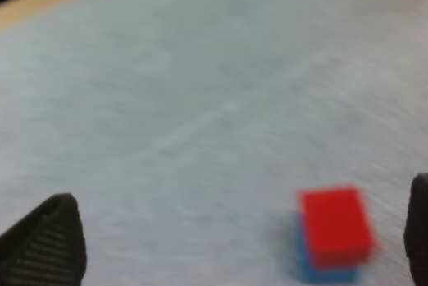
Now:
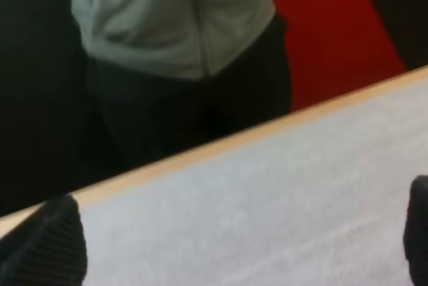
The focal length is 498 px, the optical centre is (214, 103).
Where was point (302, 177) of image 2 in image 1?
[235, 0]
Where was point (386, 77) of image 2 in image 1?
out of view
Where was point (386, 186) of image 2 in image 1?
[342, 6]
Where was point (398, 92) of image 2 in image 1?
out of view
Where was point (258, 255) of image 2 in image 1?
[188, 109]
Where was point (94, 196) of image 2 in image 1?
out of view
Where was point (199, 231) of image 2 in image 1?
[106, 82]
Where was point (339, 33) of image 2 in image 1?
out of view
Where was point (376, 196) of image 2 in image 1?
[330, 19]
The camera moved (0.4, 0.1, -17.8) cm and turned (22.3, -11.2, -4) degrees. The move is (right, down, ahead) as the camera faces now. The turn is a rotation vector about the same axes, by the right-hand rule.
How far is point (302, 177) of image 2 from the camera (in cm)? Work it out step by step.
Match in image 1: (235, 0)
Lens distortion: small
With the camera's turn undone = (235, 0) rotated by (-22.3, 11.2, 4) degrees = (336, 202)
Shift in x = 336 - 302 = 34 px
Pixels from centre = 336 - 214 = 122 px
Depth = (focal length * move right - pixels from centre * move ahead) / shift = (498 * 0.4 - 122 * (-17.8)) / 34 = (199.2 - (-2171.6)) / 34 = 2370.8 / 34 = 69.7 cm
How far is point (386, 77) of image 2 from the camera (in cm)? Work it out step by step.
Match in image 1: out of view, so can't triangulate
Depth by eye ~ 123.6 cm
